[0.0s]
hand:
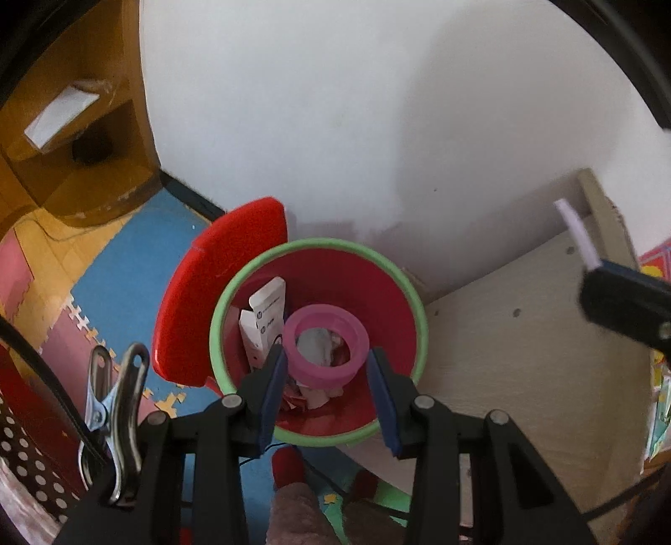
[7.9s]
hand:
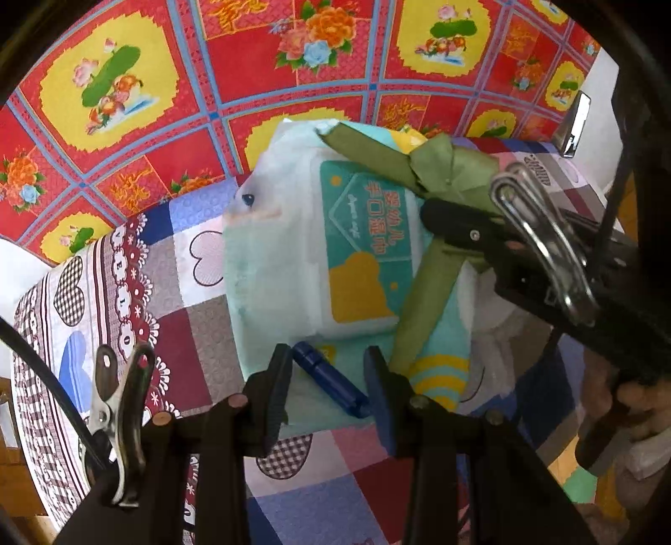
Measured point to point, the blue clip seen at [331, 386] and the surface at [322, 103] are 23.0 centimetres apart.
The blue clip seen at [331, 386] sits 11.0 centimetres from the camera.
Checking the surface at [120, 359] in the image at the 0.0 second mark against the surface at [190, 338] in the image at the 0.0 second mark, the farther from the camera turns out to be the surface at [120, 359] in the image at the 0.0 second mark.
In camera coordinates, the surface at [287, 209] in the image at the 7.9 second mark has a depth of 11.8 centimetres.
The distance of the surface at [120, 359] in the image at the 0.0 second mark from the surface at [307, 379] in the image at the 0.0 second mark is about 78.3 centimetres.
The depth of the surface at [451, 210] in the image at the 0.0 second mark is 34.4 centimetres.
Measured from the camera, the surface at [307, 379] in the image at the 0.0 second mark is 11.7 centimetres away.
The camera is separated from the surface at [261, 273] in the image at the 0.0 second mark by 32.5 centimetres.
